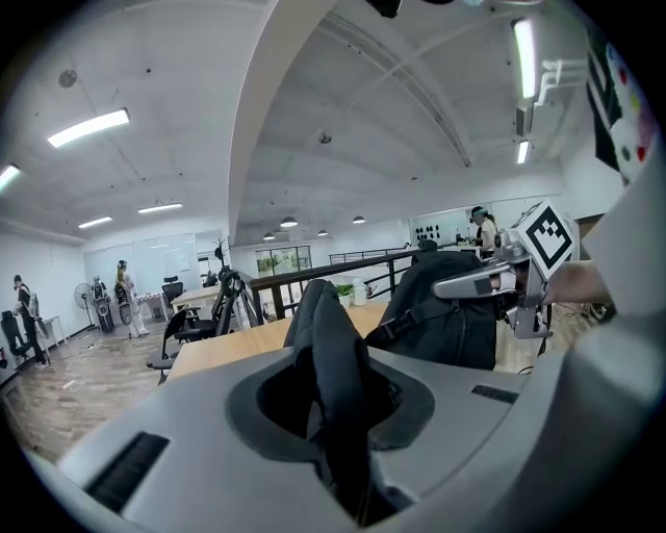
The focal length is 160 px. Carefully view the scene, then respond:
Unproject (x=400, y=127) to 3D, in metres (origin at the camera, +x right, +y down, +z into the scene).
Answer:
(1.500, -3.082, 2.637)

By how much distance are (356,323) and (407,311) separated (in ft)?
2.170

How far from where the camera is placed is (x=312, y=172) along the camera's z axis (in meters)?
4.387

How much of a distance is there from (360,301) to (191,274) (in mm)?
5226

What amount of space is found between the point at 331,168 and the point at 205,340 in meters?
5.038

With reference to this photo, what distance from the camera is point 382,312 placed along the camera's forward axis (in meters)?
0.900

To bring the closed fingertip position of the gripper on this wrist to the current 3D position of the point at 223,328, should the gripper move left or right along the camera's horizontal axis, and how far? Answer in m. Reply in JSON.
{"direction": "left", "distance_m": 0.698}

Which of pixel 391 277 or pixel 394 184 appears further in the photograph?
pixel 394 184

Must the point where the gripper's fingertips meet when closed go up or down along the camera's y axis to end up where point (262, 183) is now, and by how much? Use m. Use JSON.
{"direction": "up", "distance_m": 2.669}

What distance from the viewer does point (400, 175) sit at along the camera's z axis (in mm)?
5063

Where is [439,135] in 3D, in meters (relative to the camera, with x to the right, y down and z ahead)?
(2.631, -3.207, 2.724)

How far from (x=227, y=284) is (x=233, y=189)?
165.8 cm

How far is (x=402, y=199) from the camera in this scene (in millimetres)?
6125

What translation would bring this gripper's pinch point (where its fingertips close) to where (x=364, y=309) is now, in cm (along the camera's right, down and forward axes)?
(20.1, 22.9, 87.2)

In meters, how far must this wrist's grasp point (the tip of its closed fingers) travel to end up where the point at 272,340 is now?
0.735

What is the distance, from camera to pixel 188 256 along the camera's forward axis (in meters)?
3.755

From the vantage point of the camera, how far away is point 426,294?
190 millimetres

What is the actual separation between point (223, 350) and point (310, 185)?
5609 mm

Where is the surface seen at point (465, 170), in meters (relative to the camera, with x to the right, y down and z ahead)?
(4.678, -3.380, 3.993)

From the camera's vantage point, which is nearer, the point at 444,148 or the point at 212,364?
the point at 212,364

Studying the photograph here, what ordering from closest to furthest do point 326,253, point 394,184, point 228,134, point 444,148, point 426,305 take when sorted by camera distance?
point 426,305 < point 228,134 < point 444,148 < point 394,184 < point 326,253

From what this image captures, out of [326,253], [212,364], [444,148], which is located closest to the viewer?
[212,364]

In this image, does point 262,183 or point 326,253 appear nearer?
point 262,183

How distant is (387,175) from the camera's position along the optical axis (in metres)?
5.047

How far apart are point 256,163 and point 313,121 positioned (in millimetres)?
1907

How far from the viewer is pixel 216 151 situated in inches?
98.13

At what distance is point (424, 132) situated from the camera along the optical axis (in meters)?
2.713
